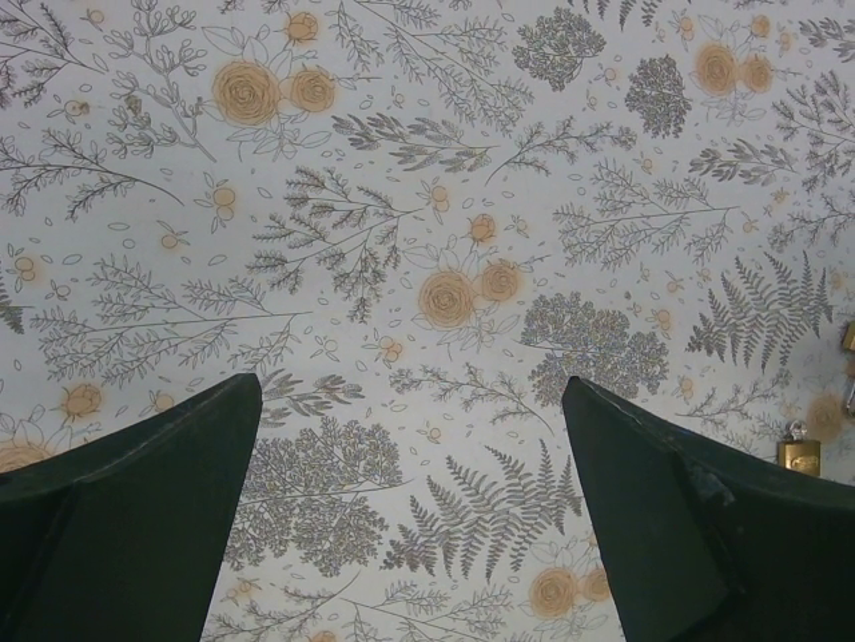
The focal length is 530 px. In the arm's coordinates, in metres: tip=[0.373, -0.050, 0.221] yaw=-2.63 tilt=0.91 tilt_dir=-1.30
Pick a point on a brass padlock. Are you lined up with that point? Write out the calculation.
Brass padlock: pixel (799, 454)
Spot straight below the gripper: (327, 353)
Gap right in the picture ≈ 0.396 m
Gap up in the picture ≈ -0.092 m
Picture right, in the arm's axes = (cos(yaw), sin(yaw)) = (cos(-2.63), sin(-2.63)) = (-0.872, -0.490)
Picture up, in the arm's axes = (-sin(yaw), cos(yaw)) = (0.490, -0.872)
Move = gap right × picture right + gap up × picture up = 0.396 × (-0.872, -0.490) + (-0.092) × (0.490, -0.872) = (-0.390, -0.114) m
Goal = tip + move = (0.373, -0.050) + (-0.390, -0.114) = (-0.017, -0.164) m
Length of the move = √((-0.390)² + (-0.114)²) = 0.406 m
Lined up (within 0.02 m)? 0.406 ≥ 0.02, so no
